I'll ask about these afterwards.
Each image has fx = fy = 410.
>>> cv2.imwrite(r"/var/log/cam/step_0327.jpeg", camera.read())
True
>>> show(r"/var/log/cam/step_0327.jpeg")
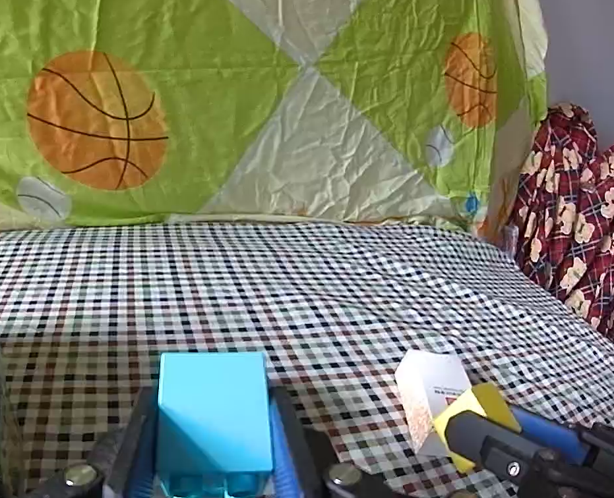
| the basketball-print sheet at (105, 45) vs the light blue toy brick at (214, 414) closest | the light blue toy brick |
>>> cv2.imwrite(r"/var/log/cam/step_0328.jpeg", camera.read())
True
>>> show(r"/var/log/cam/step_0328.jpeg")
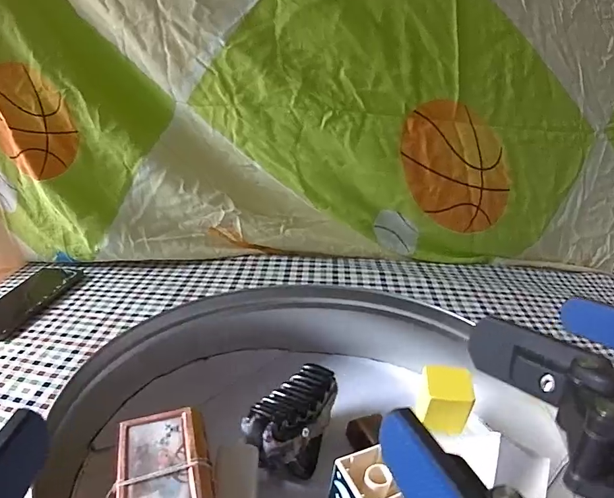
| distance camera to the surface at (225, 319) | 272 mm |
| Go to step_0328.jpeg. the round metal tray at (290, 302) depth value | 287 mm |
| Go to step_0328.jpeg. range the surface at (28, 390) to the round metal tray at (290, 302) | 215 mm |
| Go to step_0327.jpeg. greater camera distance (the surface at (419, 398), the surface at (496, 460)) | the surface at (419, 398) |
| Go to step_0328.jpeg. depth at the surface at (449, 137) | 436 mm |
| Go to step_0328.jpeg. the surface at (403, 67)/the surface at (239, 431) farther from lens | the surface at (403, 67) |
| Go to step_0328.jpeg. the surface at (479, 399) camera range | 243 mm |
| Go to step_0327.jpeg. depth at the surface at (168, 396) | 100 mm |
